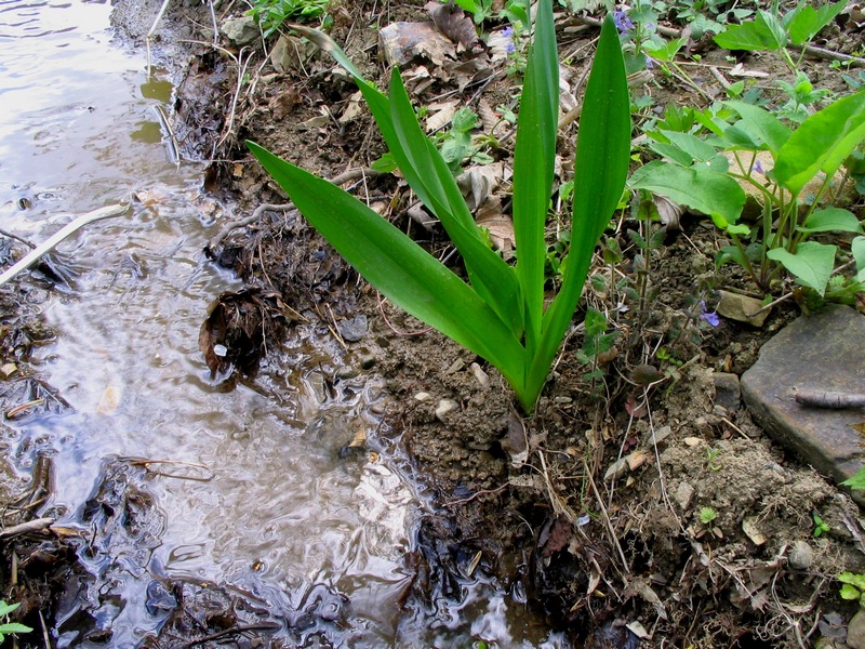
In camera coordinates, the decaying leaf @ (241, 329) has a depth of 62.3 cm.
The true width of the decaying leaf @ (241, 329) is 5.7 cm.
